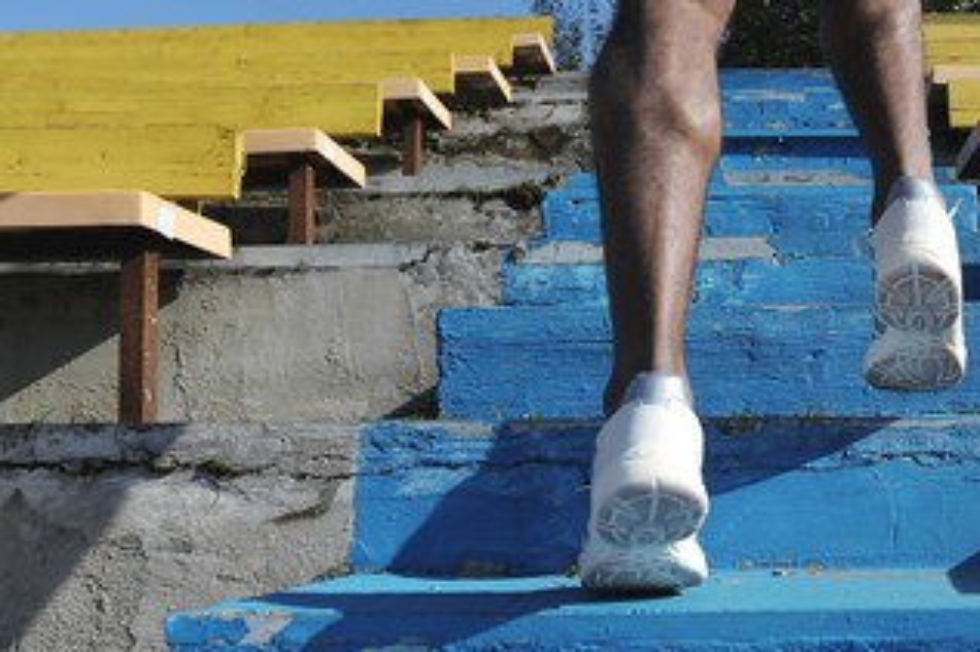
width of the white sneaker at column 647, row 492 in scene: 0.10 m
the white sneaker at column 647, row 492 depth: 1.86 m
